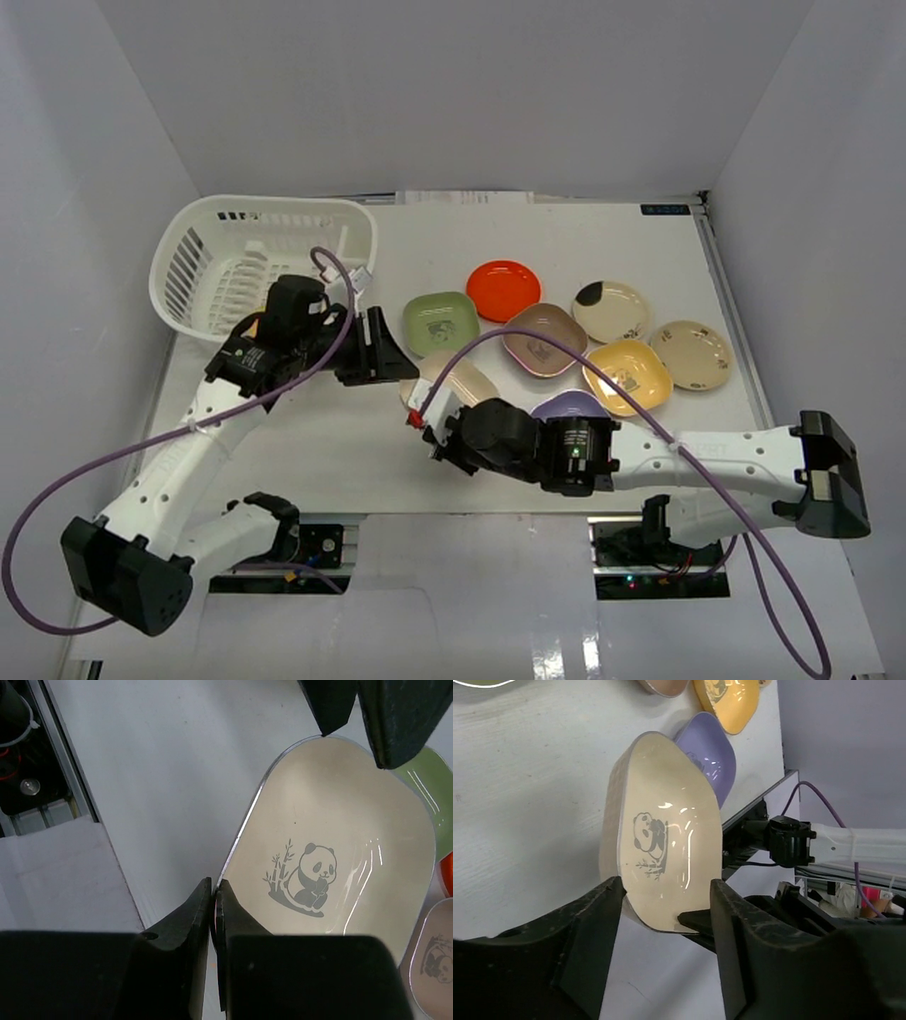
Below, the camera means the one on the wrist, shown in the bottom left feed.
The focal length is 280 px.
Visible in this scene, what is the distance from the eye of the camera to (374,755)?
0.10 m

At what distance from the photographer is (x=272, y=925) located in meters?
0.18

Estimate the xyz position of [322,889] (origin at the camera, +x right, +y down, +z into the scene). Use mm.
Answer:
(65, 24, 189)

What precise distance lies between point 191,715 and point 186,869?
0.629 ft

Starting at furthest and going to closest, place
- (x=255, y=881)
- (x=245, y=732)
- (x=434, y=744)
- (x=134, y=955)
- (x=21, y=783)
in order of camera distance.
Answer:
(x=434, y=744) → (x=245, y=732) → (x=21, y=783) → (x=255, y=881) → (x=134, y=955)

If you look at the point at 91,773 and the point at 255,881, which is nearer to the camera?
the point at 255,881

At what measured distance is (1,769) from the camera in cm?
29.3

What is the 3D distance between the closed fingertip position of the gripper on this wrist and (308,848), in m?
0.07

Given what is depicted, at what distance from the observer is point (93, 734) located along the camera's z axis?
31.9cm

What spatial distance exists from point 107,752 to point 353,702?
275mm

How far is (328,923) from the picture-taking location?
19.2cm

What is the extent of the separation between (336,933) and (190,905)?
0.13 meters

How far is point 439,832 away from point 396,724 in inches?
14.36

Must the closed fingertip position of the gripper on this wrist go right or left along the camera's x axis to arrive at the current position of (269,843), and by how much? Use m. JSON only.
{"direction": "right", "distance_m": 0.033}

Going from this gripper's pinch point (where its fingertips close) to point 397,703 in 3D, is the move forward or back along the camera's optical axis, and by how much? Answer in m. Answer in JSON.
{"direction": "back", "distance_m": 0.067}

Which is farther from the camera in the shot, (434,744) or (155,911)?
(434,744)

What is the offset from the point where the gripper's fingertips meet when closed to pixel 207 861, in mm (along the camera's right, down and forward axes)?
(-16, -9, 170)

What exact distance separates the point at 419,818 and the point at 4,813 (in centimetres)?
37.9

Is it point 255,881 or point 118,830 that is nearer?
point 255,881

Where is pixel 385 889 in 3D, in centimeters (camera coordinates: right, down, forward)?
(11.2, 2.5, 19.2)

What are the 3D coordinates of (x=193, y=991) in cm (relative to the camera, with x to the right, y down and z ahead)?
(-0.8, 3.1, 6.2)

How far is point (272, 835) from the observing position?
0.17 metres

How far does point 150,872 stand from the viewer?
1.009 feet

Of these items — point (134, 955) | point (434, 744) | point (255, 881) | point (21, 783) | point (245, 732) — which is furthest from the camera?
point (434, 744)

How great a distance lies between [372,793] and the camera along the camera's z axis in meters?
0.18

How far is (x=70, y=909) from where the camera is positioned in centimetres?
28.9

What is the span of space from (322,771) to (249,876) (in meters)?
0.08
